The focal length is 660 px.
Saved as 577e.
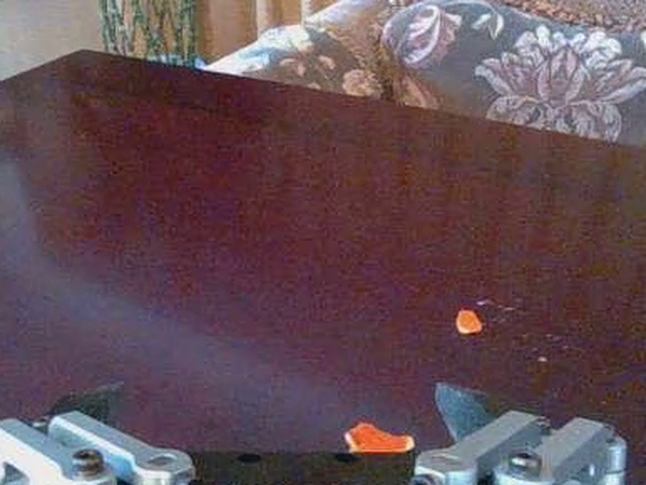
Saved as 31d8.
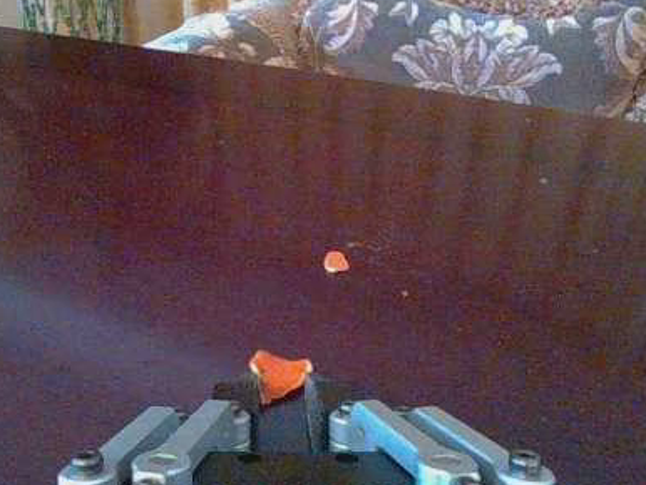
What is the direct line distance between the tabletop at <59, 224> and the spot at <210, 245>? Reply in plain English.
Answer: About 0.081 meters.
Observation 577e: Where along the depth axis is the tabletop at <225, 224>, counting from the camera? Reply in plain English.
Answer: Somewhere near 0.367 meters.
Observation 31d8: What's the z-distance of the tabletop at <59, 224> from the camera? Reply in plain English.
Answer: It's roughly 0.316 meters from the lens.
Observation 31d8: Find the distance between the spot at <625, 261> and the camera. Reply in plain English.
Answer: That's 0.297 meters.
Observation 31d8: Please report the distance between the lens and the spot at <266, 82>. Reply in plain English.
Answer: Approximately 0.472 meters.
